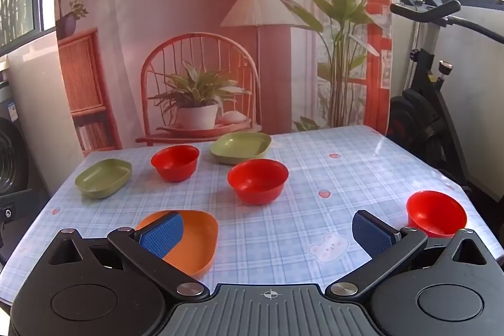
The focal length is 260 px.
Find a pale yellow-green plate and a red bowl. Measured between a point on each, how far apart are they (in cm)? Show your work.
Pale yellow-green plate: pixel (238, 147), depth ≈ 71.6 cm
Red bowl: pixel (257, 180), depth ≈ 55.1 cm
Difference in the image plane ≈ 9.4 cm
Depth difference = 71.6 − 55.1 = 16.5 cm
Straight-line distance = √(difference in the image plane² + depth difference²) = √(9.4² + 16.5²) = 19.0 cm
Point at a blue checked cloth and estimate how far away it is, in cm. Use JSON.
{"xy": [296, 239], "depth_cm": 41.6}
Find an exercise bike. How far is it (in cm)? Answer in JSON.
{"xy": [420, 122], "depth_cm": 89.4}
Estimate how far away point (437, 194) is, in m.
0.407
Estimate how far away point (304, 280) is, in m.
0.340
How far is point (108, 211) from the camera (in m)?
0.479
